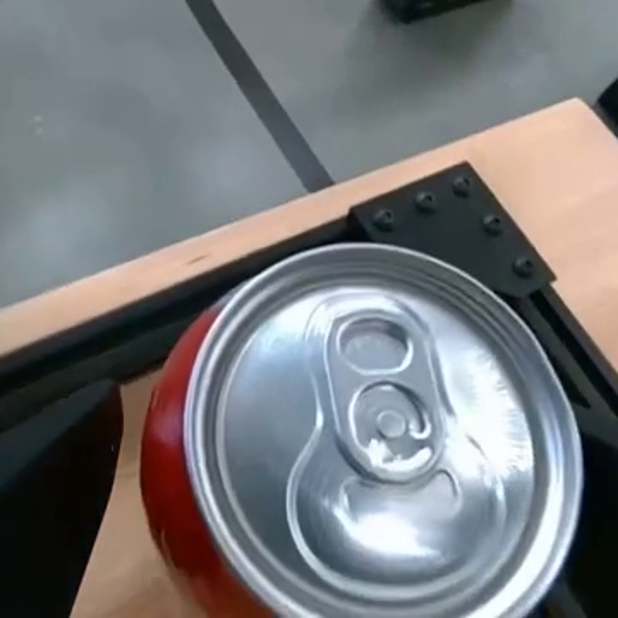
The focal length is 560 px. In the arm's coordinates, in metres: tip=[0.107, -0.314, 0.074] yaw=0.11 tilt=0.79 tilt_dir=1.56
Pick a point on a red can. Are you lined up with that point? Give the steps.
Red can: at (381, 421)
Where the gripper would land, going straight down: (324, 404)
Error right in the picture ≈ 0.001 m
Error up in the picture ≈ -0.011 m
Picture right, in the arm's axes = (cos(yaw), sin(yaw)) = (cos(0.11), sin(0.11)) = (0.994, 0.110)
Picture up, in the arm's axes = (-sin(yaw), cos(yaw)) = (-0.110, 0.994)
Move = error right × picture right + error up × picture up = 0.001 × (0.994, 0.110) + (-0.011) × (-0.110, 0.994) = (0.002, -0.011) m
Target = tip + move = (0.107, -0.314) + (0.002, -0.011) = (0.109, -0.325) m
Distance to move = √(0.002² + (-0.011)²) = 0.011 m
Lined up (within 0.02 m)? 0.011 < 0.02, so yes
